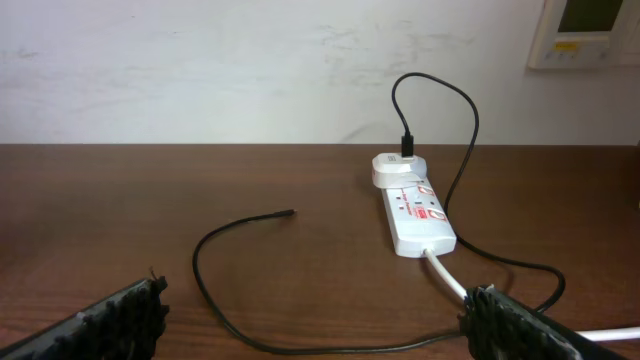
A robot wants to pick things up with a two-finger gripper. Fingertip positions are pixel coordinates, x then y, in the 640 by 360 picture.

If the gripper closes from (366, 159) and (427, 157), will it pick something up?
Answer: No

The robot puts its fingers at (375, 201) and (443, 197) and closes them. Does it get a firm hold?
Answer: Yes

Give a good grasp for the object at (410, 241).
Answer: [[375, 207], [442, 202]]

